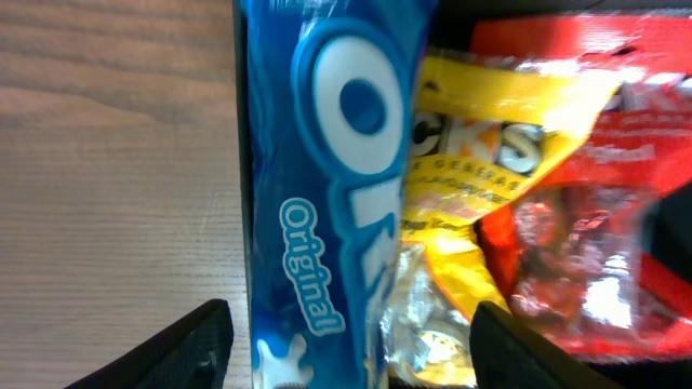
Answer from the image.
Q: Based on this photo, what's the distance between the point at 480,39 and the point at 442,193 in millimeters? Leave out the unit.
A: 66
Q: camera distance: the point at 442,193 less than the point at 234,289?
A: Yes.
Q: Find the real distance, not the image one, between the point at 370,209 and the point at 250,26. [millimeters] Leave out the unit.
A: 52
